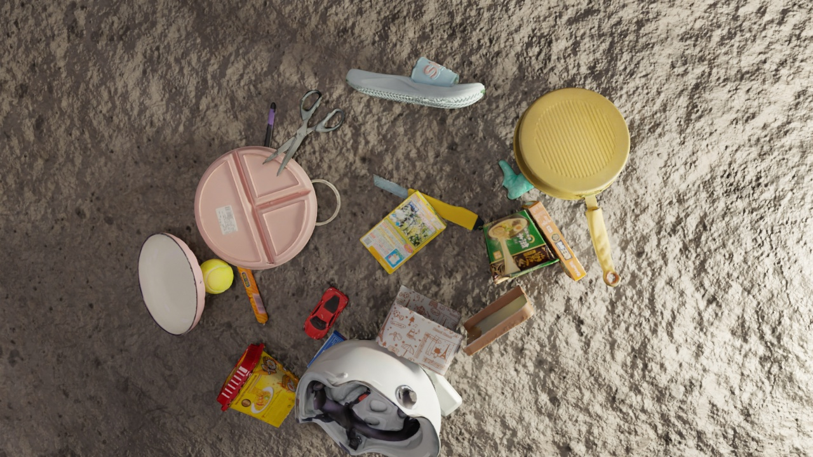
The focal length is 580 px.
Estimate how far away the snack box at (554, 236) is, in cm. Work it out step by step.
Edge pixels: (529, 201), (580, 279)
True span ≈ 16.5 cm
Apparent span = √((580 − 529)² + (279 − 201)²) = 93 px
Distance = focal length × true span ÷ apparent span = 580 × 16.5 ÷ 93 = 102.9 cm
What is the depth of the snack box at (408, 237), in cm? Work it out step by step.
Edge pixels: (374, 258), (432, 207)
True span ≈ 14.0 cm
Apparent span = √((432 − 374)² + (258 − 207)²) = 77 px
Distance = focal length × true span ÷ apparent span = 580 × 14.0 ÷ 77 = 105.5 cm
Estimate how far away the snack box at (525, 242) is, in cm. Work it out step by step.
Edge pixels: (494, 282), (557, 258)
True span ≈ 11.9 cm
Apparent span = √((557 − 494)² + (282 − 258)²) = 67 px
Distance = focal length × true span ÷ apparent span = 580 × 11.9 ÷ 67 = 103.0 cm
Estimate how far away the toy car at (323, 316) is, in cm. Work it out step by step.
Edge pixels: (341, 291), (309, 337)
True span ≈ 10.4 cm
Apparent span = √((341 − 309)² + (337 − 291)²) = 56 px
Distance = focal length × true span ÷ apparent span = 580 × 10.4 ÷ 56 = 107.7 cm
